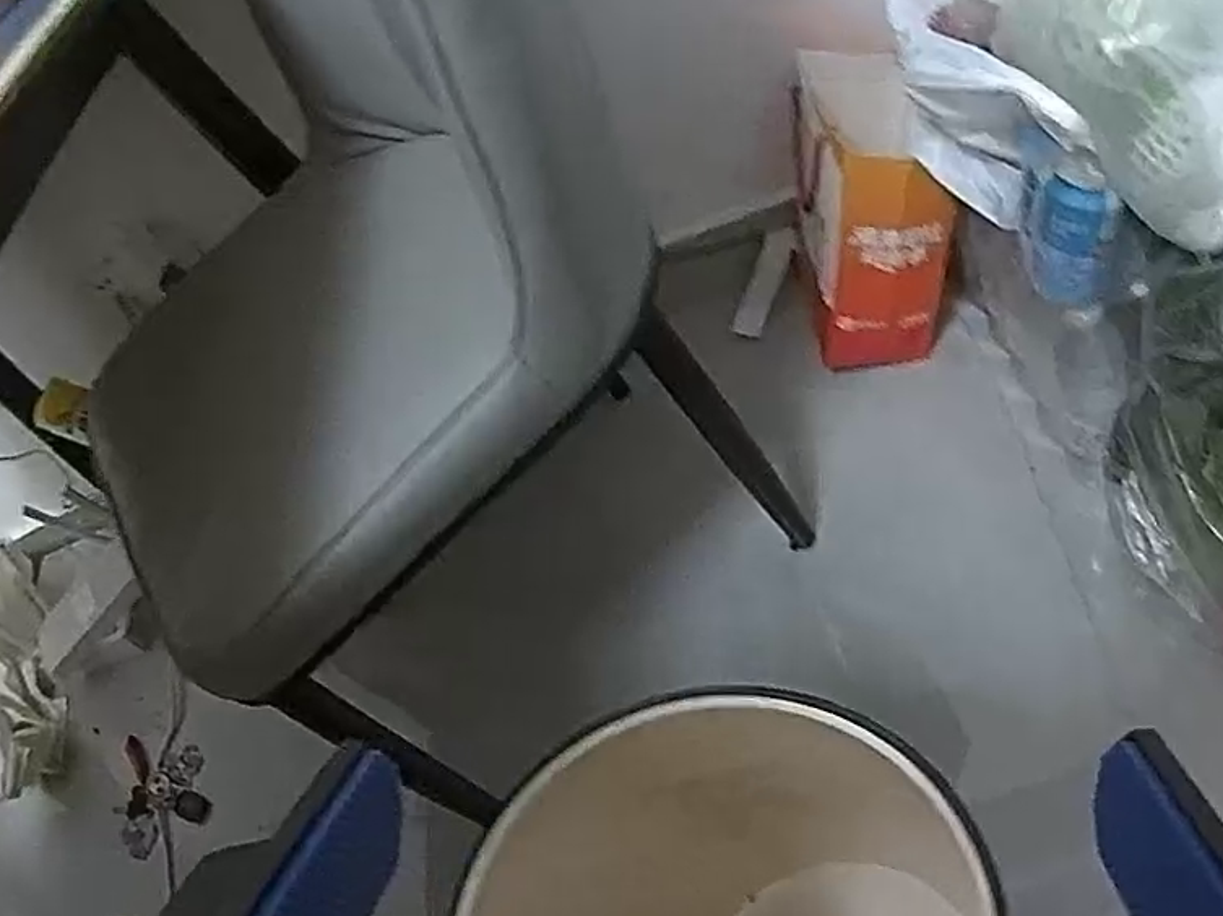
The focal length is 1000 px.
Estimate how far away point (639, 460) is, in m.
1.046
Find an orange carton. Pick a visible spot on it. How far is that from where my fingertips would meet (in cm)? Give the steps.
Where the fingertips would meet: pixel (752, 746), depth ~ 12.9 cm
Orange carton: pixel (874, 218), depth ~ 86.2 cm
Ahead = object depth - fingertip depth = 86.2 - 12.9 = 73.3 cm
Right of the fingertips ~ 11.4 cm
Down from the fingertips ~ -26.1 cm
Total distance = sqrt(ahead**2 + right**2 + down**2) = sqrt(73.3**2 + 11.4**2 + (-26.1)**2) = 78.6 cm
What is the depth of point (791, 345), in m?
1.080
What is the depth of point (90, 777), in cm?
106.9
